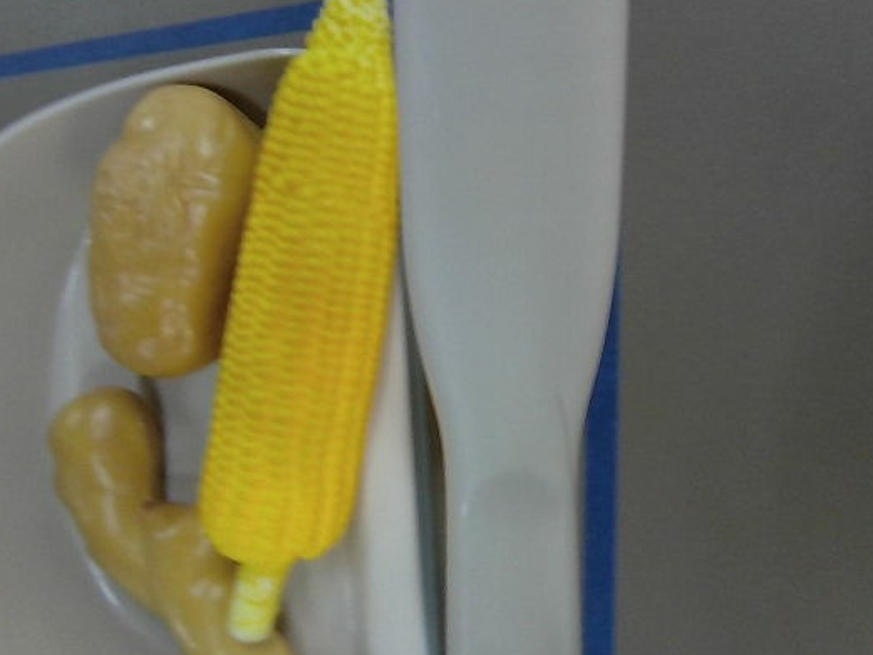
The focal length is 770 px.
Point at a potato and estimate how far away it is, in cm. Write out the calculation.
Location: (170, 196)
Edges: (135, 371), (192, 85)
Size in the image = √((192 - 135)² + (371 - 85)²) = 292 px
True size ≈ 8.5 cm
Depth = focal length × true size / size in the image = 770 × 8.5 / 292 = 22.4 cm
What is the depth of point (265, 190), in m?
0.201
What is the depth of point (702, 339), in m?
0.228
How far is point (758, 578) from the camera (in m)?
0.224
